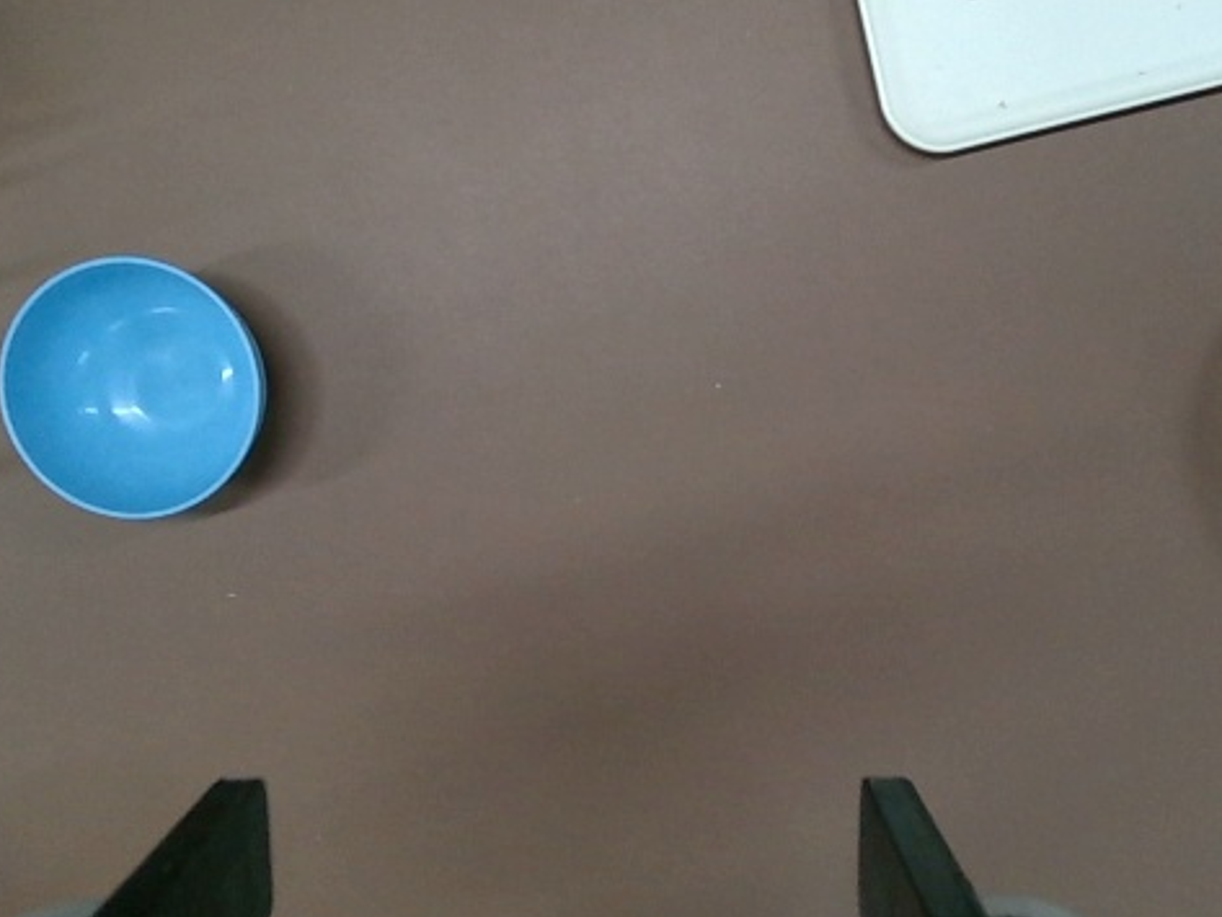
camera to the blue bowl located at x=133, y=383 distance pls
roughly 0.550 metres
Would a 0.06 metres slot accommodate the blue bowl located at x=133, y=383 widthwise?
nope
